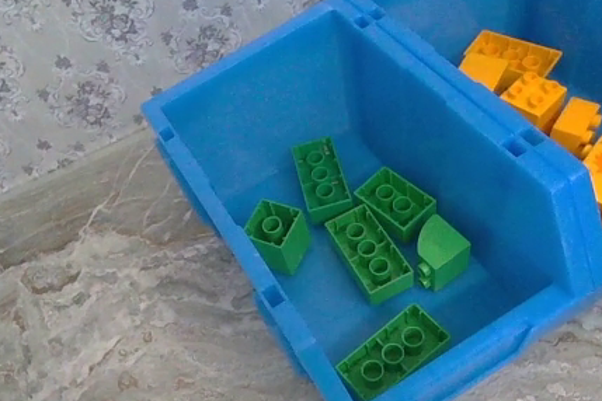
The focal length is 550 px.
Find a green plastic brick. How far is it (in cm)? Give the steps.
Position in the image: (380, 269)
Edge pixels: (349, 267), (390, 241)
Size in the image = √((390 − 349)² + (267 − 241)²) = 49 px
Physical size ≈ 3.2 cm
Distance from the camera = focal length × physical size / size in the image = 550 × 3.2 / 49 = 35.9 cm
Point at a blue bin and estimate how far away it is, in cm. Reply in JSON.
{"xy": [358, 73], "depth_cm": 37.7}
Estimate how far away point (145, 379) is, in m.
0.384
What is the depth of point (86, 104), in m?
0.492
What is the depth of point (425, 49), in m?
0.320
